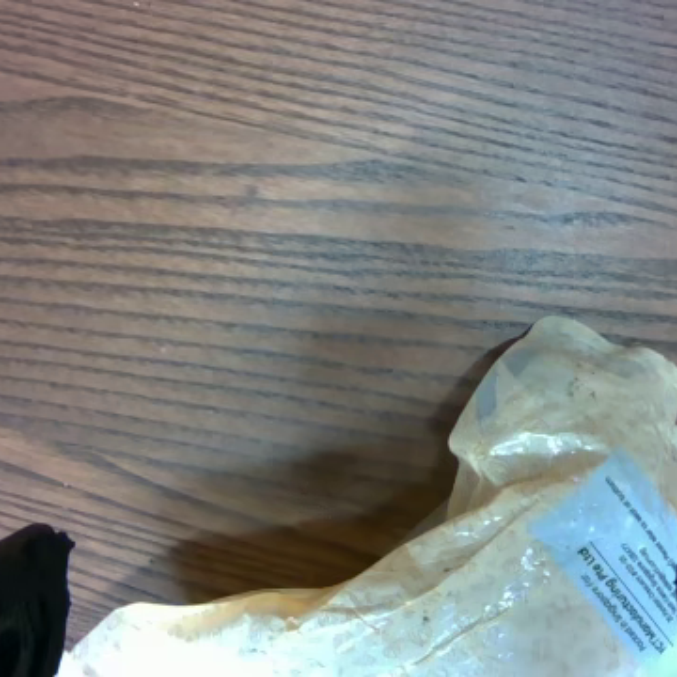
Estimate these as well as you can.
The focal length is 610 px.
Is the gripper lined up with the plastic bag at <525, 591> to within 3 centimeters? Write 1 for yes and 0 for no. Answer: 0
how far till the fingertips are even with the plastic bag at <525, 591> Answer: Roughly 3.9 centimeters.
